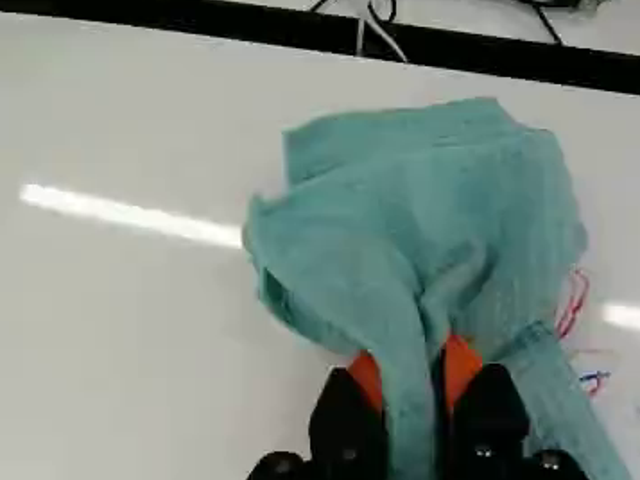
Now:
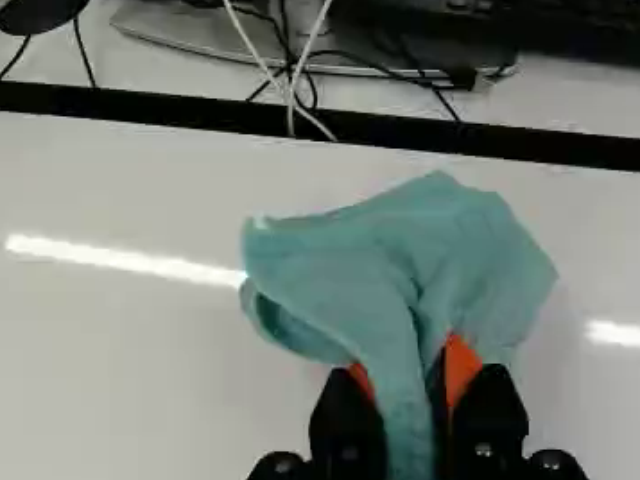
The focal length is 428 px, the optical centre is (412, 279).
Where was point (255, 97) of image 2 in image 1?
[321, 7]
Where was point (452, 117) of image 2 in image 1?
[553, 39]
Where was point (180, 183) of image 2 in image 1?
[235, 102]
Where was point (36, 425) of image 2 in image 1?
[73, 368]
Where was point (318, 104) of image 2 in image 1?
[395, 18]
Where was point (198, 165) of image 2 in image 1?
[255, 82]
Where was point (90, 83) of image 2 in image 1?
out of view
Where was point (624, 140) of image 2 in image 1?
out of view
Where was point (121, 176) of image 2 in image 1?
[167, 91]
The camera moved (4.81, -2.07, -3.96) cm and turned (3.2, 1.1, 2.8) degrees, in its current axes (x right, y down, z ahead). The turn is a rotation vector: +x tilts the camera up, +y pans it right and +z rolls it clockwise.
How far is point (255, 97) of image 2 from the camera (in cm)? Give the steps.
Same point in image 1: (321, 7)
Lens distortion: small
Corrected for the turn = (321, 7) rotated by (-3.2, -1.1, -2.8) degrees = (303, 43)
Shift in y = 43 − 97 = -54 px
Pixels from centre = 43 − 279 = -236 px
Depth = (focal length × move down − pixels from centre × move ahead) ÷ shift = (428 × (-2.07) − (-236) × (-3.96)) ÷ (-54) = (-885.96 − 934.56) ÷ (-54) = -1820.52 ÷ (-54) = 33.7 cm
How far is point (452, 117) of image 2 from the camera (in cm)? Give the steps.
Same point in image 1: (553, 39)
Lens distortion: small
Corrected for the turn = (553, 39) rotated by (-3.2, -1.1, -2.8) degrees = (529, 65)
Shift in x = 529 − 452 = 77 px
Pixels from centre = 529 − 412 = 117 px
Depth = (focal length × move right − pixels from centre × move ahead) ÷ shift = (428 × 4.81 − 117 × (-3.96)) ÷ 77 = (2058.68 − (-463.32)) ÷ 77 = 2522 ÷ 77 = 32.8 cm
